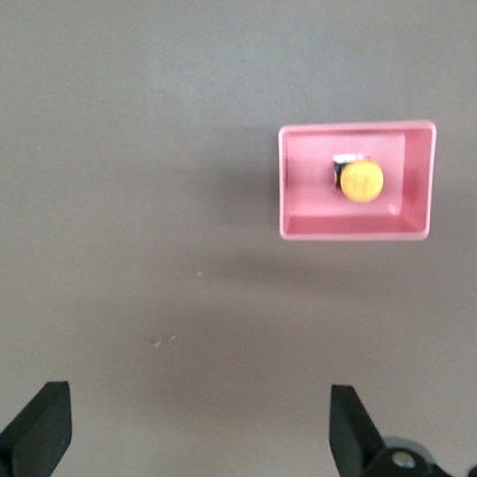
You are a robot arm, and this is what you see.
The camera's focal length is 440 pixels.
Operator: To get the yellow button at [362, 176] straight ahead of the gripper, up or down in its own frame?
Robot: up
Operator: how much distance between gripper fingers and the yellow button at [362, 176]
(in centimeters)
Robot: 30.0cm
